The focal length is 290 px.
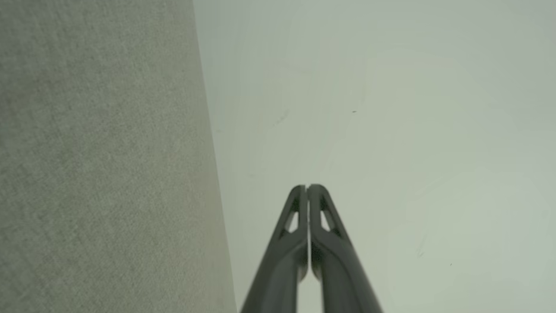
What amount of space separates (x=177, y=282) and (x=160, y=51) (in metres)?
0.208

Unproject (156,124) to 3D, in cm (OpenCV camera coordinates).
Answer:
(-9.4, -2.5, 23.0)

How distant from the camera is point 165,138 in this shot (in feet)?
0.803

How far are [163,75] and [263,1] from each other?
36.2 centimetres

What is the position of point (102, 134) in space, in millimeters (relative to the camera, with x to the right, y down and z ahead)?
(-100, -12, 171)

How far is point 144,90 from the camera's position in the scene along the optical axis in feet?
0.695

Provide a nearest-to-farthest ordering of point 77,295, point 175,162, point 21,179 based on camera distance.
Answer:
point 21,179
point 77,295
point 175,162

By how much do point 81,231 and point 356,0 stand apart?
51.0cm

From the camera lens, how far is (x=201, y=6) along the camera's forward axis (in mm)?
546

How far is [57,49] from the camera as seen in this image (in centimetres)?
13.8

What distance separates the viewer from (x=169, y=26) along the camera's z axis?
246 mm

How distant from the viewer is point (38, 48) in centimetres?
12.9

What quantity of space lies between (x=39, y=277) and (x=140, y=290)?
0.093m

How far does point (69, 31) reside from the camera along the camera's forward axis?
144mm

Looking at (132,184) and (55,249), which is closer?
(55,249)

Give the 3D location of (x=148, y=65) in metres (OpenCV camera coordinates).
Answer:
(-0.093, -0.066, 0.215)

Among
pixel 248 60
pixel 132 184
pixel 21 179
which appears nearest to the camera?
pixel 21 179

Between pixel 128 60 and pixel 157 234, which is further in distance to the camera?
pixel 157 234

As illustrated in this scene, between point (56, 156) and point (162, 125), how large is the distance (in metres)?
0.101

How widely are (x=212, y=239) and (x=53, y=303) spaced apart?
24.5 cm

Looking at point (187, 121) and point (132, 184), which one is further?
point (187, 121)

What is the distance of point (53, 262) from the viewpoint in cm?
14.5

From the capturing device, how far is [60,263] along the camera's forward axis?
5.87 inches
